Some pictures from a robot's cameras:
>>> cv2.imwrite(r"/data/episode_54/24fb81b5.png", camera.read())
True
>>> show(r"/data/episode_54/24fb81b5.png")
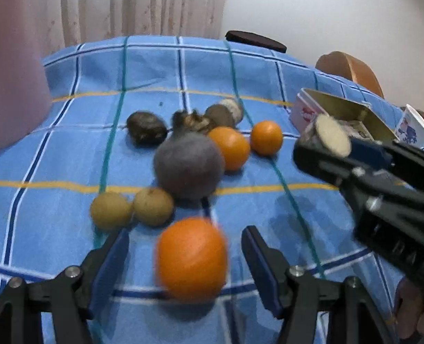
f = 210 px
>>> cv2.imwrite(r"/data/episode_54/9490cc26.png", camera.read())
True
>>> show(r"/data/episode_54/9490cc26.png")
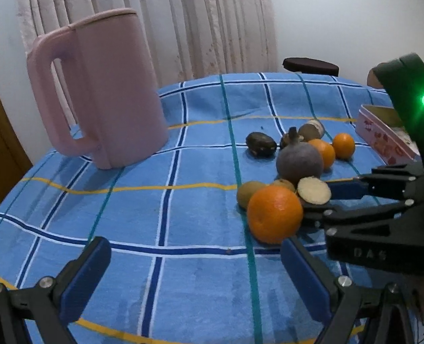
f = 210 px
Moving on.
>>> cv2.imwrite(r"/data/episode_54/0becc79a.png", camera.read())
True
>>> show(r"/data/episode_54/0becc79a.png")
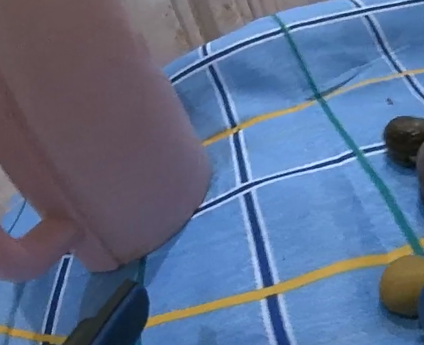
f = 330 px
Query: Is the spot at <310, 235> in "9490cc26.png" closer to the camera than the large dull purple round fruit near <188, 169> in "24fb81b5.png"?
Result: no
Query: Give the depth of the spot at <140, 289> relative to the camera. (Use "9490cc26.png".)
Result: ~5.1 in
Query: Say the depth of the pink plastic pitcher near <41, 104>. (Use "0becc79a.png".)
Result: ~5.8 in
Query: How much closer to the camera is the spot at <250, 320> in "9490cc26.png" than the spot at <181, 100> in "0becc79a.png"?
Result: 7.8 in
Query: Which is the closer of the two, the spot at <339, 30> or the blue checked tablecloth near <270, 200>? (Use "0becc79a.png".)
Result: the blue checked tablecloth near <270, 200>
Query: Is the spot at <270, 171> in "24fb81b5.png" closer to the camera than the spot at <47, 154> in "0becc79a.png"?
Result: no
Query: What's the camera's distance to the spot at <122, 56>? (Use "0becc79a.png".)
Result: ~6.8 in
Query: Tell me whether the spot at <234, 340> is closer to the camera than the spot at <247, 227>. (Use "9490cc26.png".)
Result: yes
